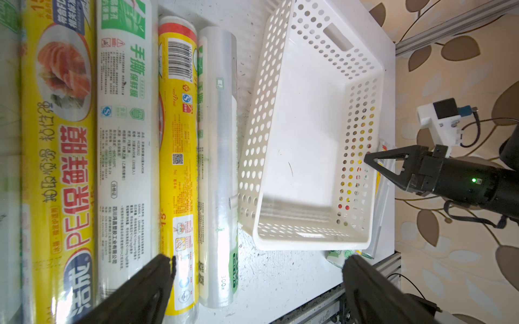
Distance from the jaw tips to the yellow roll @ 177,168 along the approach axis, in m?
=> About 0.101 meters
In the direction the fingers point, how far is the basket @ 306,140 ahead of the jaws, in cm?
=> About 27.7 centimeters
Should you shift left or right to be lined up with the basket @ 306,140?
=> Right
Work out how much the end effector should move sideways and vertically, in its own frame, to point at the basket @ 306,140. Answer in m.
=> Right: 0.094 meters / down: 0.040 meters
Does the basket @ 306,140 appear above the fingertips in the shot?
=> Yes
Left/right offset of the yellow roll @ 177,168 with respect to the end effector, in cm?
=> Left: 8.4 centimeters
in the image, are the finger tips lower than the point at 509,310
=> No
